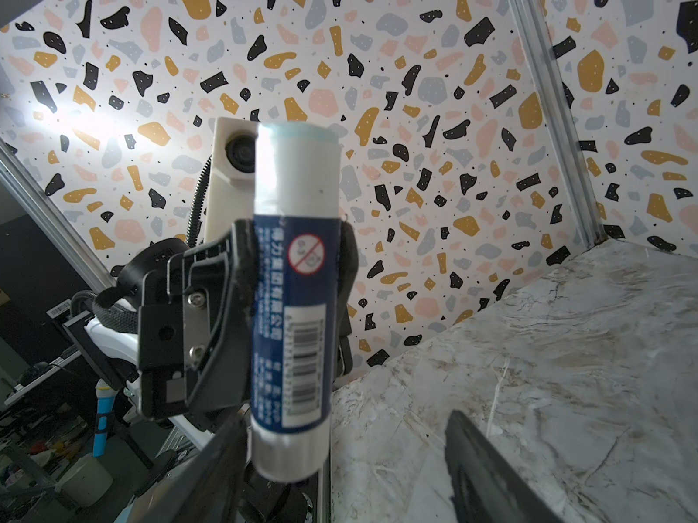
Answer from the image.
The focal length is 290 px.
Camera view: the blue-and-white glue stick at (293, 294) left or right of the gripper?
Left
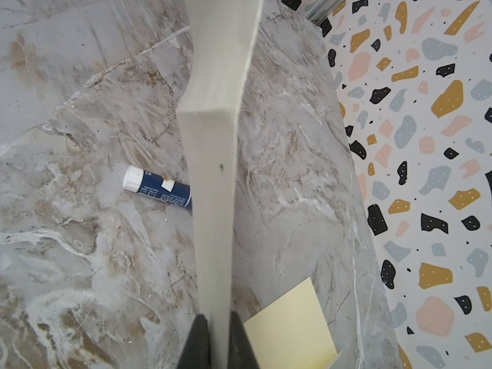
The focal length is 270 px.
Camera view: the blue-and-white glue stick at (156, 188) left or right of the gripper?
Left
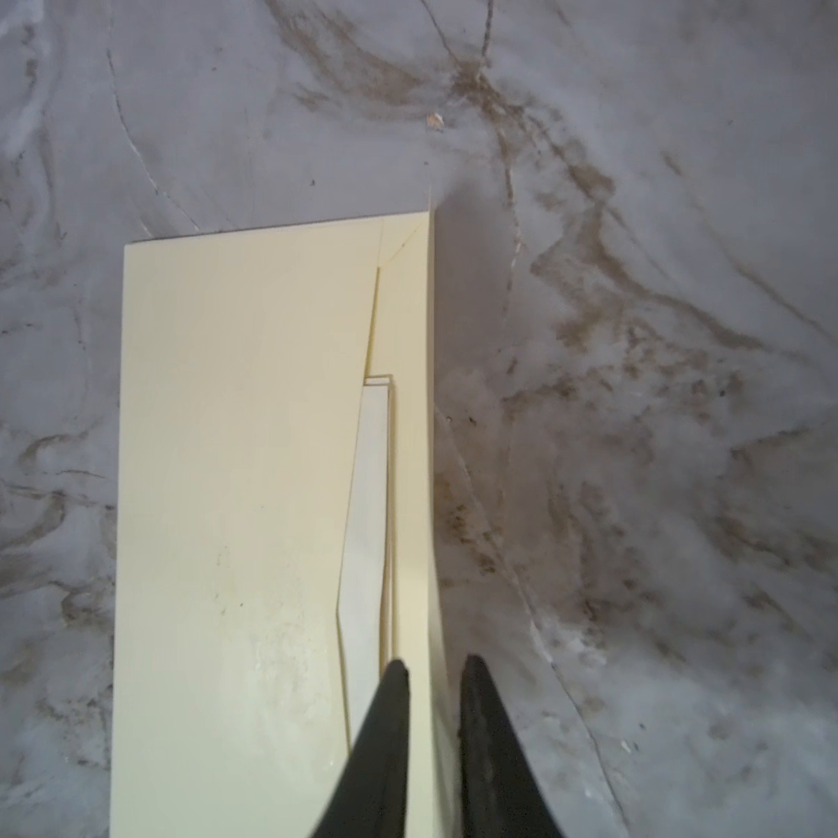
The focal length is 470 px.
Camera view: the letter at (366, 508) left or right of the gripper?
Left
